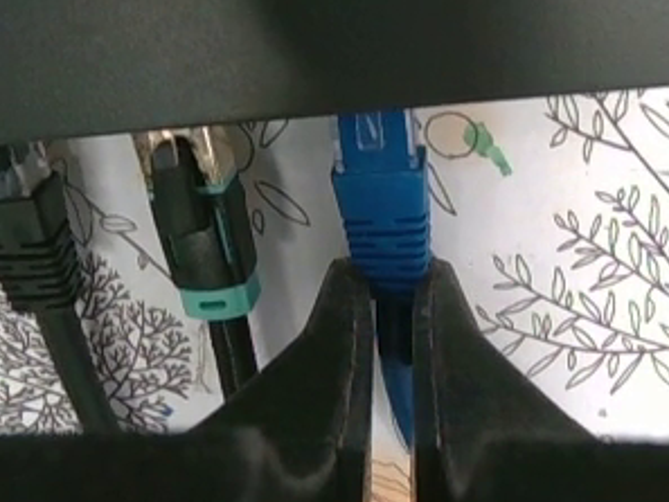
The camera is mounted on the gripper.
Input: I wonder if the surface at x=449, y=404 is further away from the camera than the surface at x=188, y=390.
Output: Nope
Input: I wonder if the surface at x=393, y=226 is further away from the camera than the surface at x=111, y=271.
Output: Nope
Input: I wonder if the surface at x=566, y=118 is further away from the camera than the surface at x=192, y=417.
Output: Nope
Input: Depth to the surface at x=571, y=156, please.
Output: 137 mm
